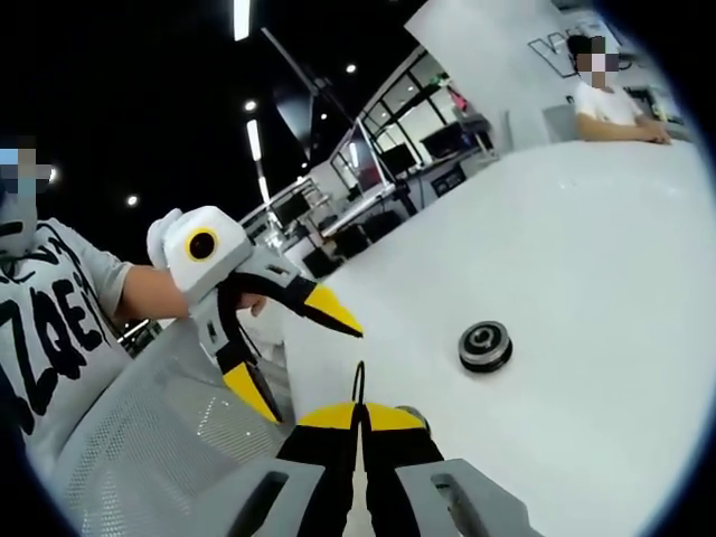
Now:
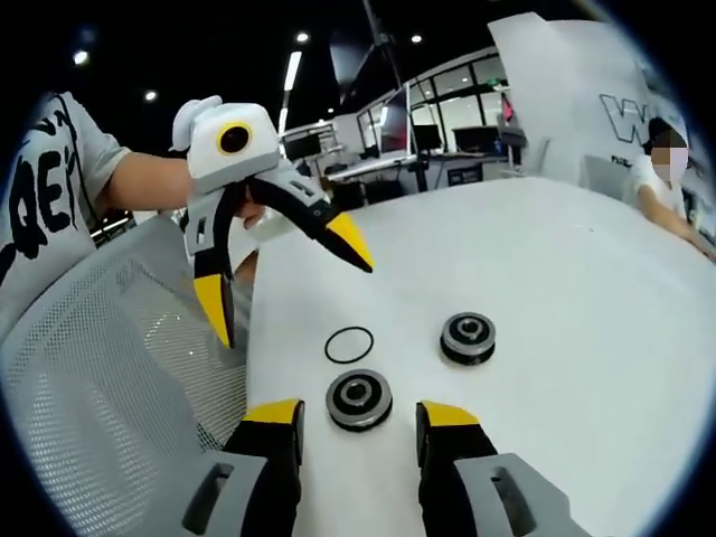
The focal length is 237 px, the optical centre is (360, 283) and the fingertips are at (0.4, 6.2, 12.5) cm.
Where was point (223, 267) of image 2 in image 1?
[245, 357]
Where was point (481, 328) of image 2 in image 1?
[492, 334]
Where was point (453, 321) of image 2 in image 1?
[466, 337]
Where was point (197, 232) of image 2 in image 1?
[209, 334]
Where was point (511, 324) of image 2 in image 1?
[524, 318]
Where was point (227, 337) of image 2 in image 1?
[272, 414]
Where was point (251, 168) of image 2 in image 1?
[228, 265]
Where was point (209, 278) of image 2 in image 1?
[236, 369]
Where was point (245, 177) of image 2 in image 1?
[228, 274]
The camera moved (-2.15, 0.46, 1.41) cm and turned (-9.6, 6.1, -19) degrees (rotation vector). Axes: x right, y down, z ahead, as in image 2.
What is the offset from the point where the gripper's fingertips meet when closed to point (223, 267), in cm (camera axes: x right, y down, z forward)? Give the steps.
Same point in image 1: (245, 357)
Lens distortion: noticeable, but triangulation still works here
With the camera's turn undone = (245, 357) rotated by (9.6, -6.1, 19) degrees = (203, 273)
Parallax in x = 203 - 223 = -20 px
Pixels from centre = 203 - 360 = -157 px
Depth = (focal length × move right - pixels from centre × move ahead) / parallax = (237 × (-2.15) - (-157) × 1.41) / (-20) = (-509.55 - (-221.37)) / (-20) = -288.18 / (-20) = 14.4 cm
Right of the camera ≈ -9.5 cm
Down from the camera ≈ -1.1 cm
From the fingertips = (right, down, depth) - fingertips = (-9.5, -1.1, 14.4) - (0.4, 6.2, 12.5) = (-9.9, -7.3, 1.9) cm
Between the fingers? no
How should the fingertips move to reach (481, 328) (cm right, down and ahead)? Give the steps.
Same point in image 1: (492, 334)
Lens distortion: noticeable, but triangulation still works here
With the camera's turn undone = (492, 334) rotated by (9.6, -6.1, 19) degrees = (442, 326)
Parallax in x = 442 - 481 = -39 px
Pixels from centre = 442 - 360 = 82 px
Depth = (focal length × move right - pixels from centre × move ahead) / parallax = (237 × (-2.15) - 82 × 1.41) / (-39) = (-509.55 - 115.62) / (-39) = -625.17 / (-39) = 16.0 cm
Right of the camera ≈ 9.1 cm
Down from the camera ≈ 3.4 cm
From the fingertips = (right, down, depth) - fingertips = (9.1, 3.4, 16.0) - (0.4, 6.2, 12.5) = (8.7, -2.8, 3.5) cm
Between the fingers? no
